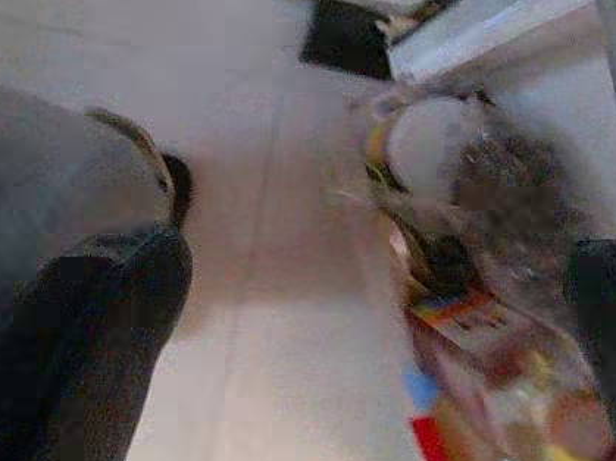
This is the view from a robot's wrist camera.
**From the camera's point of view, is the floor @ x=290, y=344 more than 40 centimetres away? Write 1 for yes and 0 for no.**
1

**How far off is the floor @ x=290, y=344 from the point at x=241, y=329?**
about 5.4 centimetres

**Need depth of the point at x=233, y=275 from the camera.**
about 63.1 centimetres

**Report the depth value at the point at x=399, y=37.**
about 57.4 centimetres

